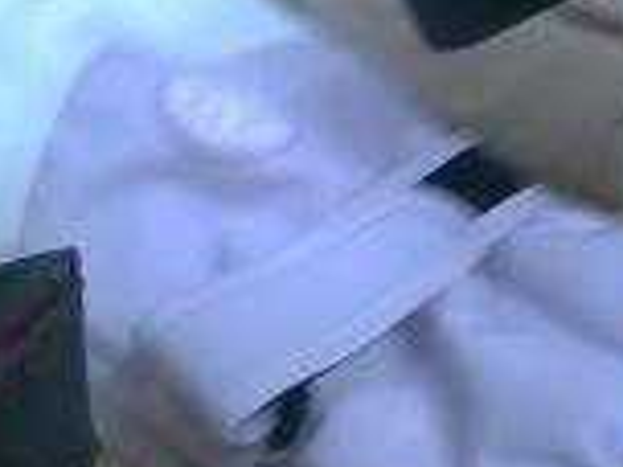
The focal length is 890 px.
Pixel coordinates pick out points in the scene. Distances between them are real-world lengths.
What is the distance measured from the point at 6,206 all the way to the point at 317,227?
63 millimetres

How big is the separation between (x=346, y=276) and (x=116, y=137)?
0.058 metres

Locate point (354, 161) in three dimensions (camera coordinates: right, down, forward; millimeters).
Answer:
(9, -15, 189)

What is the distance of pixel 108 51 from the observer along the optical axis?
19.8cm

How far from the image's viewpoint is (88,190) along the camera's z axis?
0.585 ft

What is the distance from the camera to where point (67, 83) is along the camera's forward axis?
0.190m

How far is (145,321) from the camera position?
152mm

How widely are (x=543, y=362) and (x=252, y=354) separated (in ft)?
0.167

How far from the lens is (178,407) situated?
15.0 cm

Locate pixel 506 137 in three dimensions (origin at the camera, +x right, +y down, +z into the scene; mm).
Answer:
(66, -33, 307)

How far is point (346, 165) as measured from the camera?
0.615 feet

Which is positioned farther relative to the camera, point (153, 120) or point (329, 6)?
point (329, 6)

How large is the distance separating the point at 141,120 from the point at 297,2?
161mm

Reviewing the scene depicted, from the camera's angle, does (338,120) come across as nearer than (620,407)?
No

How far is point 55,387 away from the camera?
8.8 cm

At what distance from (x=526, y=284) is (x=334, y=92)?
0.210 ft

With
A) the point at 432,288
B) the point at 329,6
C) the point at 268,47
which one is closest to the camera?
the point at 432,288

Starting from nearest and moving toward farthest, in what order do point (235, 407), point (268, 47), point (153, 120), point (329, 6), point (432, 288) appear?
point (235, 407) → point (432, 288) → point (153, 120) → point (268, 47) → point (329, 6)

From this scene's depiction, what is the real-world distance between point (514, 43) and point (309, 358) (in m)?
0.228

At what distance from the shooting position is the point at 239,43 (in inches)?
8.46

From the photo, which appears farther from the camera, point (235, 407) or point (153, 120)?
point (153, 120)

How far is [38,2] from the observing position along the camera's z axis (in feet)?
0.680

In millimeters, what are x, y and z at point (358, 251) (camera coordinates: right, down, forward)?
(9, 4, 168)
